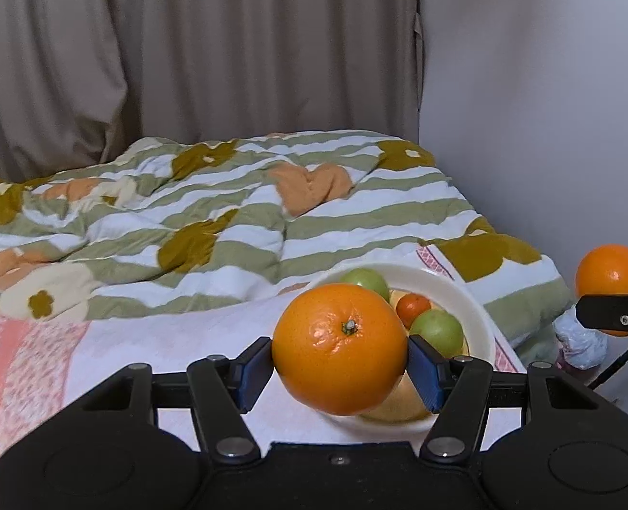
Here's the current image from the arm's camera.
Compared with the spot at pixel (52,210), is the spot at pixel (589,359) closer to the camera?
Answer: yes
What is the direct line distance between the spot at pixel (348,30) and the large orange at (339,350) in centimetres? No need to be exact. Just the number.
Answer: 140
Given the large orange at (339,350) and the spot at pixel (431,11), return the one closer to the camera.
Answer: large orange at (339,350)
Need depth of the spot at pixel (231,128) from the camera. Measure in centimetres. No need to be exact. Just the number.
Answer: 136
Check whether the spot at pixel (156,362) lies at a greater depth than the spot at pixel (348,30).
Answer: no
